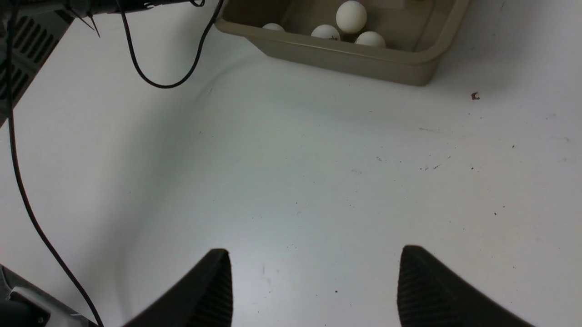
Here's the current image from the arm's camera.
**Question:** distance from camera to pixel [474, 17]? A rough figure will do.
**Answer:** Looks like 51 centimetres.

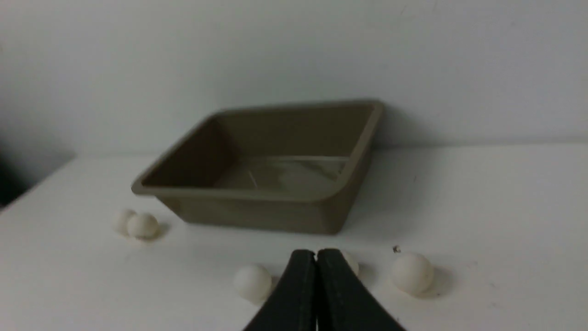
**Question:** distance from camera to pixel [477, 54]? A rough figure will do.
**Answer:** Looks like 50 centimetres.

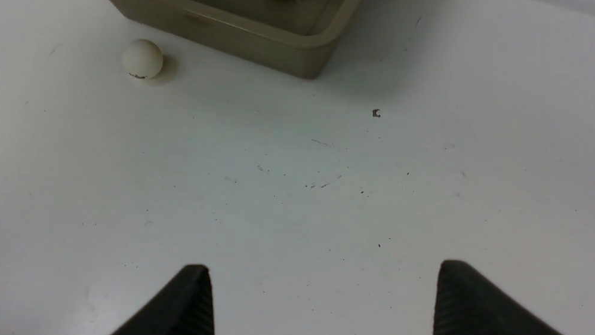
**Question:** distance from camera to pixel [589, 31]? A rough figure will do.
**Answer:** Looks like 57 centimetres.

